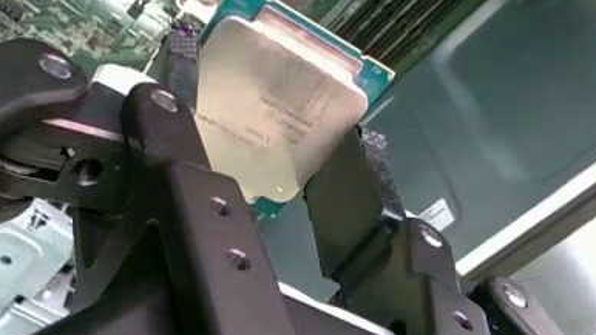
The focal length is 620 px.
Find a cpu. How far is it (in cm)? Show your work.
Location: (275, 105)
Edge pixels: (197, 59), (333, 147)
Apparent size = sqrt((333 - 197)**2 + (147 - 59)**2) = 162 px
Real size ~ 4.0 cm
Depth = focal length * real size / apparent size = 620 * 4.0 / 162 = 15.3 cm
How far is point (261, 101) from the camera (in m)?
0.145
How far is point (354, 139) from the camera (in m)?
0.147
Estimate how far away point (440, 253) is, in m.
0.117
